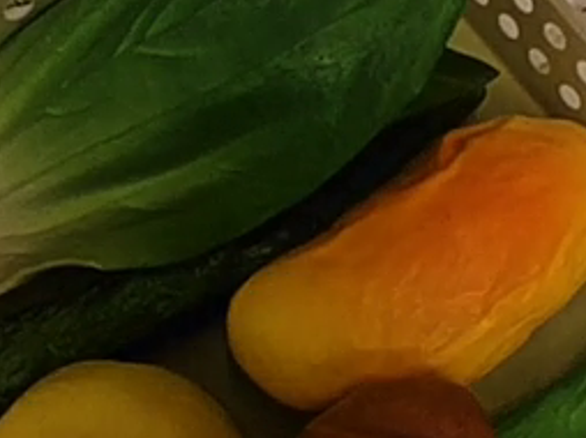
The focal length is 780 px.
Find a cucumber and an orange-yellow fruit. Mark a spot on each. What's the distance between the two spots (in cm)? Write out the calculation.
Cucumber: pixel (65, 316), depth: about 19.6 cm
Orange-yellow fruit: pixel (439, 273), depth: about 18.3 cm
Difference across the image: about 10.0 cm
Depth difference = 19.6 - 18.3 = 1.3 cm
Total distance = sqrt(difference across the image^2 + depth difference^2) = sqrt(10.0^2 + 1.3^2) = 10.1 cm
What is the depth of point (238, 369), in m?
0.221
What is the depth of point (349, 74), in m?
0.171
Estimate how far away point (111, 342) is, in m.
0.197
